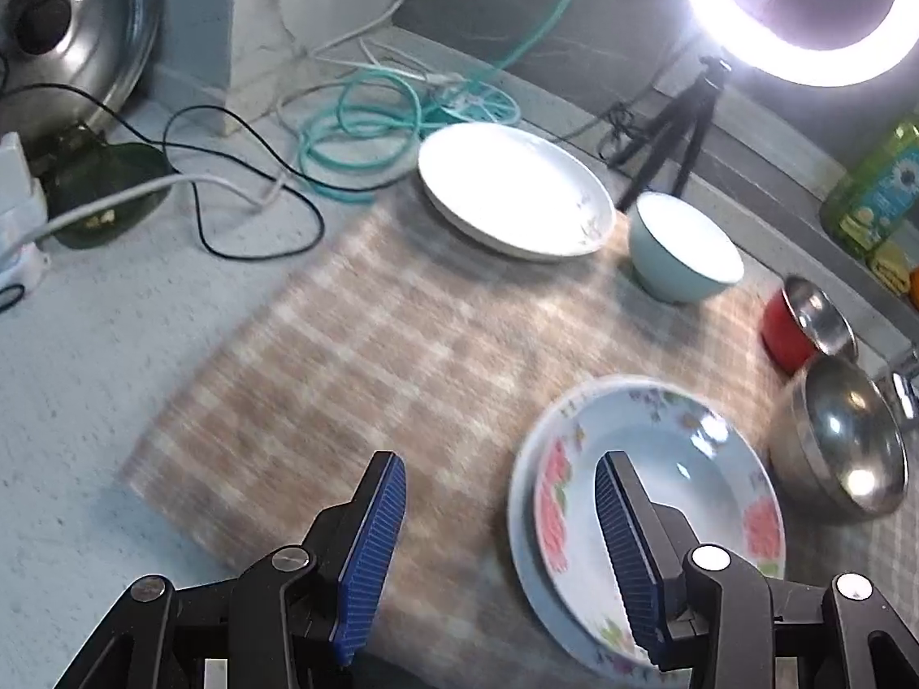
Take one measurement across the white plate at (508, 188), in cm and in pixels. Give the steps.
True size: about 17.8 cm
Opposite edges: (422, 146), (606, 238)
Apparent size = sqrt((606 - 422)^2 + (238 - 146)^2) = 206 px
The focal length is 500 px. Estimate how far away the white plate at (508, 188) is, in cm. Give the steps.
Distance from the camera = focal length * true size / apparent size = 500 * 17.8 / 206 = 43.2 cm
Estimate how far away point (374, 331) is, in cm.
32.0
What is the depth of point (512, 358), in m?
0.340
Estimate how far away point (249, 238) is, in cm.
36.6
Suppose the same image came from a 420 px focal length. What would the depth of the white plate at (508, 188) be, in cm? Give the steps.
Distance from the camera = focal length * true size / apparent size = 420 * 17.8 / 206 = 36.3 cm
